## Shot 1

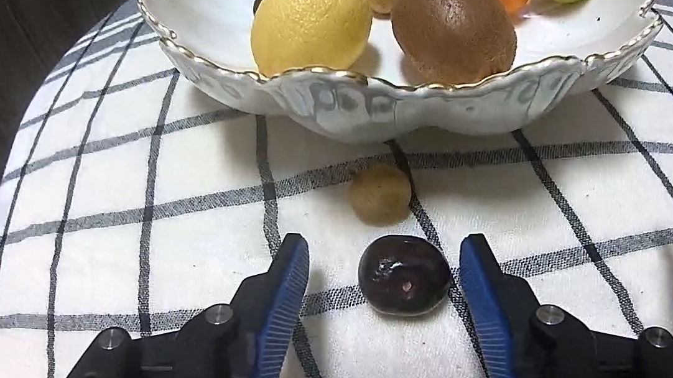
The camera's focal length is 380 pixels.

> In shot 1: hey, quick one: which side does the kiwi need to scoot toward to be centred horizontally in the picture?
left
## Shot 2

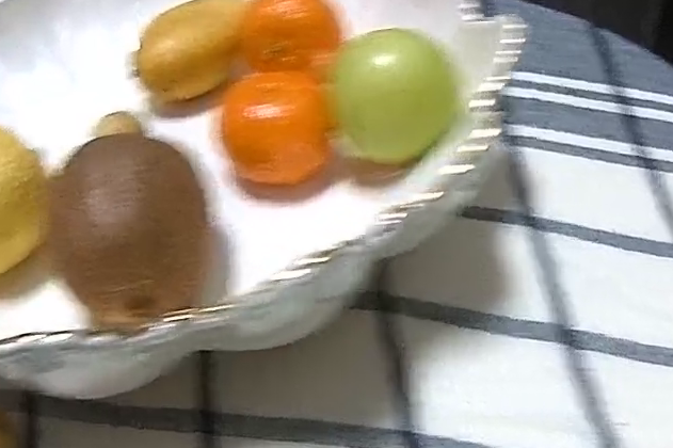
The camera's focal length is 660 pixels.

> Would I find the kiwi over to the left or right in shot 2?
left
